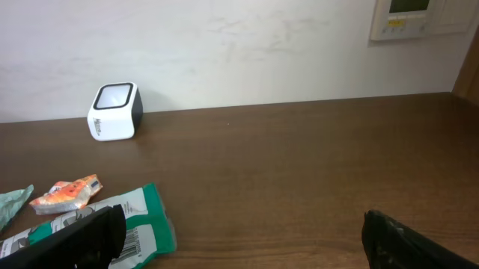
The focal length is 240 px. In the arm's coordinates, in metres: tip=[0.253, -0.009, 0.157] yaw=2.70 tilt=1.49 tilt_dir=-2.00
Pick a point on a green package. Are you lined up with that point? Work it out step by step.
Green package: pixel (150, 241)
Where the gripper would land if it went straight down: below the picture
Gap right in the picture ≈ -0.110 m
Gap up in the picture ≈ 0.111 m
Picture right, in the arm's axes = (cos(yaw), sin(yaw)) = (cos(2.70), sin(2.70)) = (-0.904, 0.427)
Picture up, in the arm's axes = (-sin(yaw), cos(yaw)) = (-0.427, -0.904)
Move = gap right × picture right + gap up × picture up = -0.110 × (-0.904, 0.427) + 0.111 × (-0.427, -0.904) = (0.052, -0.147) m
Goal = tip + move = (0.253, -0.009) + (0.052, -0.147) = (0.305, -0.156) m
Distance to move = √(0.052² + (-0.147)²) = 0.156 m
Lined up (within 0.02 m)? 0.156 ≥ 0.02, so no
